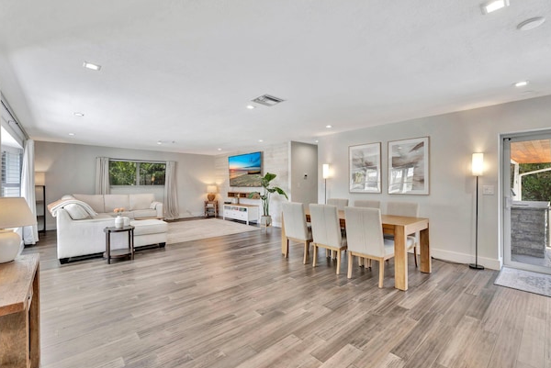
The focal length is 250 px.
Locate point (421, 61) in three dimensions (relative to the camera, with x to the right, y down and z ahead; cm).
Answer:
(134, -113, 232)

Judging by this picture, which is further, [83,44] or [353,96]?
[353,96]

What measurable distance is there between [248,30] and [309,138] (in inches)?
180

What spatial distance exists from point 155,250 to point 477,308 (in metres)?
4.84

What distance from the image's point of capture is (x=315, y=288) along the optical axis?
298 cm

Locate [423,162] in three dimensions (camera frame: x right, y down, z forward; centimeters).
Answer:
(253, -36, 426)

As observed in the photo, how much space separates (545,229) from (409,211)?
69.8 inches

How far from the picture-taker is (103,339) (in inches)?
81.5

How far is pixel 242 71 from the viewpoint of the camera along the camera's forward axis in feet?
8.45

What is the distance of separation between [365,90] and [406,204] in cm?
197

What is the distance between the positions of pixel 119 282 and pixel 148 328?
136 cm

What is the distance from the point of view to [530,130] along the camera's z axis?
3.37 m

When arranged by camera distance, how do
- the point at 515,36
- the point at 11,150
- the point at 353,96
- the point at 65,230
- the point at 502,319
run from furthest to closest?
the point at 11,150, the point at 65,230, the point at 353,96, the point at 502,319, the point at 515,36

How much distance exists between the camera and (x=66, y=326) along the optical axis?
2.27 metres

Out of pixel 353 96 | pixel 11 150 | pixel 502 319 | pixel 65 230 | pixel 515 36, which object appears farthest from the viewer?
pixel 11 150

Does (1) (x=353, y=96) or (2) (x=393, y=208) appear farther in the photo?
(2) (x=393, y=208)

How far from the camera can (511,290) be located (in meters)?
2.87

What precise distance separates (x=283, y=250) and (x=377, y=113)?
2727 millimetres

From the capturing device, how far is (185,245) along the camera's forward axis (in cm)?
515

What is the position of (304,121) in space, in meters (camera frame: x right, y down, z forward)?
(0.53, -1.13, 4.61)

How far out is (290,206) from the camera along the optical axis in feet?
13.2

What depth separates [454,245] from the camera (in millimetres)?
3975

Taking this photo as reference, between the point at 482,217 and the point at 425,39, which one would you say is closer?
the point at 425,39
